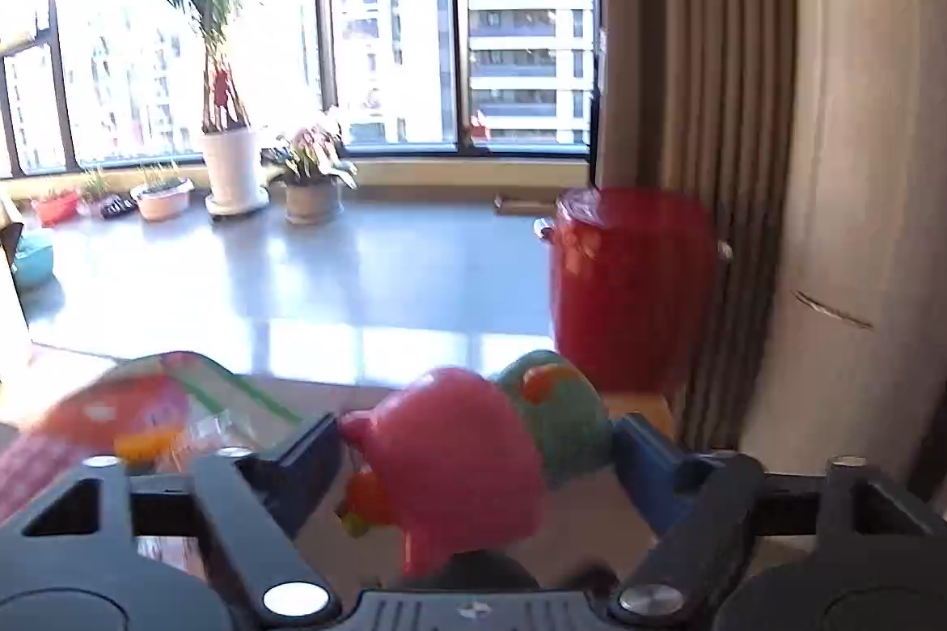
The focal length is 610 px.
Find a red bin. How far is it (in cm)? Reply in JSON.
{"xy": [635, 257], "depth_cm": 85.0}
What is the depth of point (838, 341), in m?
0.768
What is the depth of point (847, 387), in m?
0.773
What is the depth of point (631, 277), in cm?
86.0
